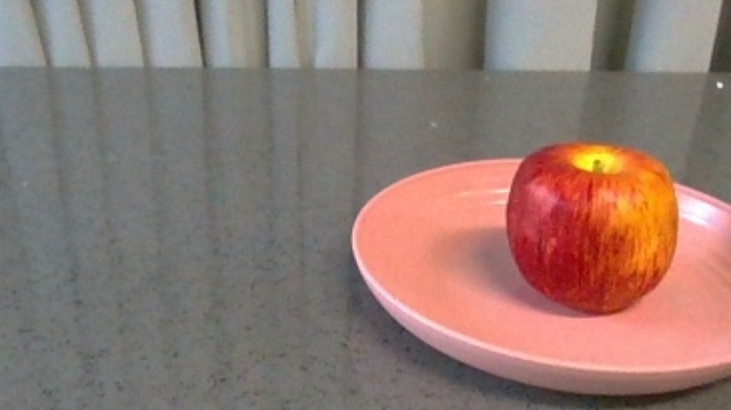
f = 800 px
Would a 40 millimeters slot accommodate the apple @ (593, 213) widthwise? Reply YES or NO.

NO

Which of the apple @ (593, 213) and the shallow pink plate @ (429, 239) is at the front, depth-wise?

the apple

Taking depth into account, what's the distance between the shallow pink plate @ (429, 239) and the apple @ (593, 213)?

approx. 0.103 meters

